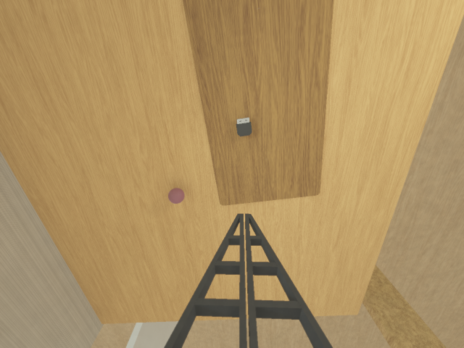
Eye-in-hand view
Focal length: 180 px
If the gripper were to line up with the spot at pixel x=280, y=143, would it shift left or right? The spot at pixel x=280, y=143? right.
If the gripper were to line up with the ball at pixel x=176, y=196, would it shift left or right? The ball at pixel x=176, y=196? left.
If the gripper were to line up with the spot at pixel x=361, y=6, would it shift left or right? The spot at pixel x=361, y=6? right.
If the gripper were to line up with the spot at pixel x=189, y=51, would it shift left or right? The spot at pixel x=189, y=51? left.
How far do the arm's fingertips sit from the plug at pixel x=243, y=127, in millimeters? 290 mm from the fingertips.
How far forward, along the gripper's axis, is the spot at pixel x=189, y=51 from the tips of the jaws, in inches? Roughly 12 in.
